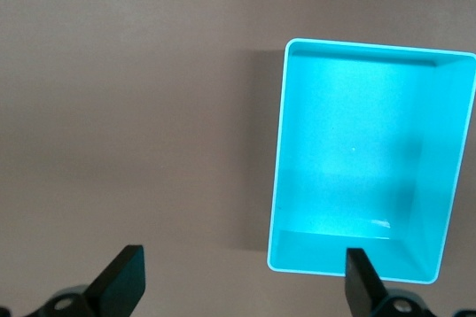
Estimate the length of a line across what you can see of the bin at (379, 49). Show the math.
Actual span ≈ 26.1 cm
Opposite edges: (276, 153), (459, 169)
Span in the image = √((459 − 276)² + (169 − 153)²) = 184 px
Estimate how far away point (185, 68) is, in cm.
52.7
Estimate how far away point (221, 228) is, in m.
0.580
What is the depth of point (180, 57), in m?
0.524
